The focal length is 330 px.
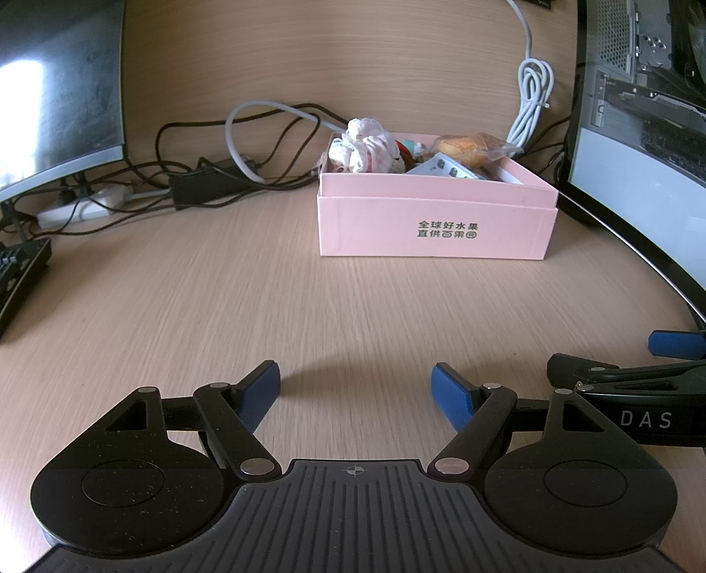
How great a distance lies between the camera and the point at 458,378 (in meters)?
0.12

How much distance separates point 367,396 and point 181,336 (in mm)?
126

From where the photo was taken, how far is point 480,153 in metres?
0.29

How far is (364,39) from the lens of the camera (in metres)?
0.34

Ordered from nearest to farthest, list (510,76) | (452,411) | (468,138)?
(452,411) → (468,138) → (510,76)

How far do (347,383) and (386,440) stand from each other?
39 mm

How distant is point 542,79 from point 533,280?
0.30 metres

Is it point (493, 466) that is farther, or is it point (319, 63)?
point (319, 63)

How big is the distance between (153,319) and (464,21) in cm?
49.6

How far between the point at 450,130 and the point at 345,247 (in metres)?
0.29

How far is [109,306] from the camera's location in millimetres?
215

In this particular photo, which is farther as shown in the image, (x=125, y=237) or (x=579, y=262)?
(x=125, y=237)

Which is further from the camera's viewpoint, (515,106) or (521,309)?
(515,106)

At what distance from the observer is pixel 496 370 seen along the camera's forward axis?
0.567 feet

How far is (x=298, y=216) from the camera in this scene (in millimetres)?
337

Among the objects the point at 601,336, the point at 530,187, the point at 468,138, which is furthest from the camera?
the point at 468,138

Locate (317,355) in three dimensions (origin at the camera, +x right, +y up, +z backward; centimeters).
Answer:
(-2.1, -3.7, -18.5)

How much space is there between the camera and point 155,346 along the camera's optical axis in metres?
0.18

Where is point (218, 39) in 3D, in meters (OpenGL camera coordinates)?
(-0.187, 0.347, -0.328)

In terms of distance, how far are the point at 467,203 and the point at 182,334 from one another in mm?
216

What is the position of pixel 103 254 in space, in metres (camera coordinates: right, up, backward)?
(-0.275, 0.039, -0.284)

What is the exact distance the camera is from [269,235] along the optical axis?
11.90 inches

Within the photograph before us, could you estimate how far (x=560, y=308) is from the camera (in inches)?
8.48
